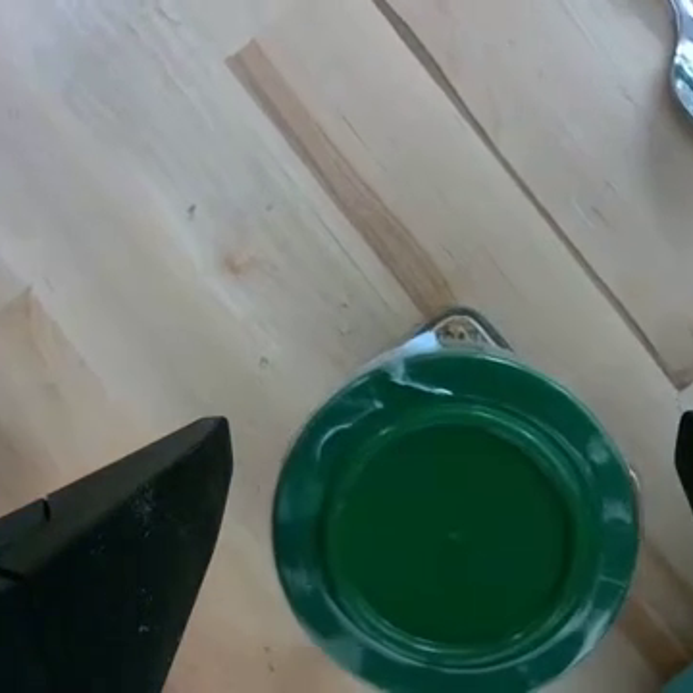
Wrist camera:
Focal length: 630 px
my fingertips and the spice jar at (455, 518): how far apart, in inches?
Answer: 1.4
